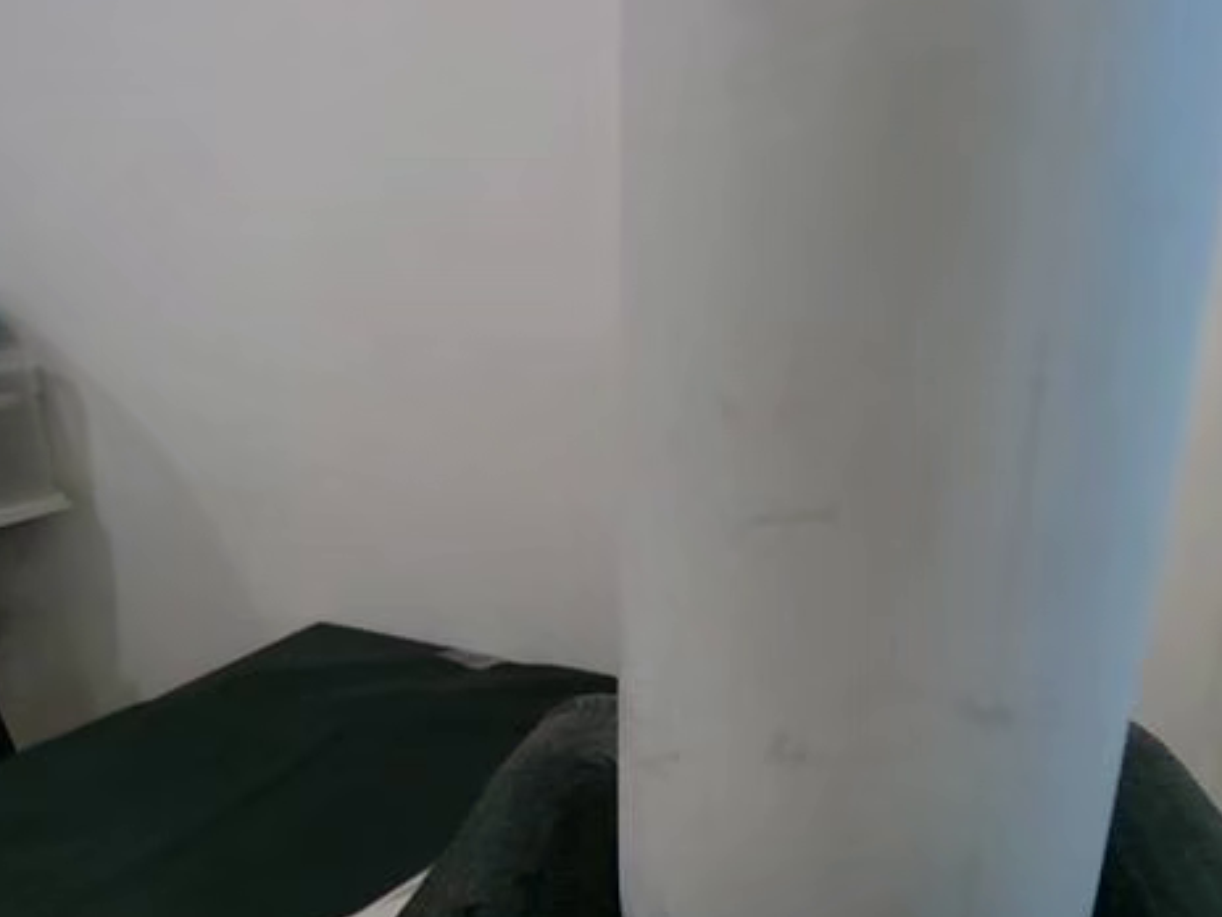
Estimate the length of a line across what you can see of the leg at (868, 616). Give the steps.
Real size ≈ 2.9 cm
Endpoints: (622, 616), (1144, 616)
Apparent size = 1144 − 622 = 522 px
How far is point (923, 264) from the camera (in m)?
0.052
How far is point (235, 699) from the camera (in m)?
0.813
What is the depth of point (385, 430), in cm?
82.6
